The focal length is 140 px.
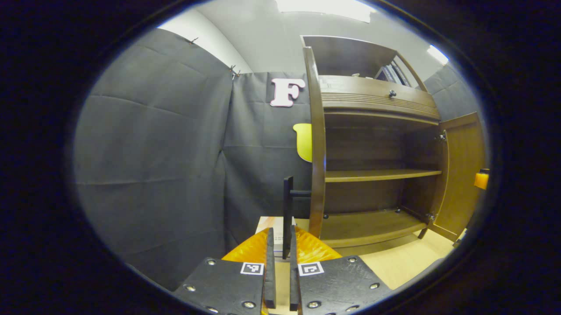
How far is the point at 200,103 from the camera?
2.590 feet

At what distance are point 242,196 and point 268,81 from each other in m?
1.19

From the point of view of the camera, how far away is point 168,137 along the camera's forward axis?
0.56m

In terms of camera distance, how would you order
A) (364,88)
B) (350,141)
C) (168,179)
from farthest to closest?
1. (350,141)
2. (168,179)
3. (364,88)

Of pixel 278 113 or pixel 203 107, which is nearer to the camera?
pixel 203 107

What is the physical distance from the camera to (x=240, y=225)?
3.168 ft

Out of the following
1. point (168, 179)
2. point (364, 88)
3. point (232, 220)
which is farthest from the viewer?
point (232, 220)

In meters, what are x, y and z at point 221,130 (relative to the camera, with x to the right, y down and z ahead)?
(-0.435, -0.245, 0.966)

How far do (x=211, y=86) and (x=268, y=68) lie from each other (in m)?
2.06

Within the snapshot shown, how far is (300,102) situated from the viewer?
109.6 centimetres

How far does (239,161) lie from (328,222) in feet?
2.51

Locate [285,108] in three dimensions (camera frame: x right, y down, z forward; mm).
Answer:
(47, -475, 1088)

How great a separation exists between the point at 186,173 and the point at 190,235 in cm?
41.1

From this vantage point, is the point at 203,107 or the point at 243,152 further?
the point at 243,152

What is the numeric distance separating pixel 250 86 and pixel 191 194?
1139mm

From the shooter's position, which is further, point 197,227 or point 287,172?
point 287,172

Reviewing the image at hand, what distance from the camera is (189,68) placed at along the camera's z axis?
640mm

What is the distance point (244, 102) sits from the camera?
1.10 metres

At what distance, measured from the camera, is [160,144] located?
20.25 inches

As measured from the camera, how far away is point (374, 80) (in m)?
0.37

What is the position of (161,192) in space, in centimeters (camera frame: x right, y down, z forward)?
(-57.7, 18.7, 48.6)

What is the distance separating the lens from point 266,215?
1026 mm

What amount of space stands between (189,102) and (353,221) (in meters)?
1.24
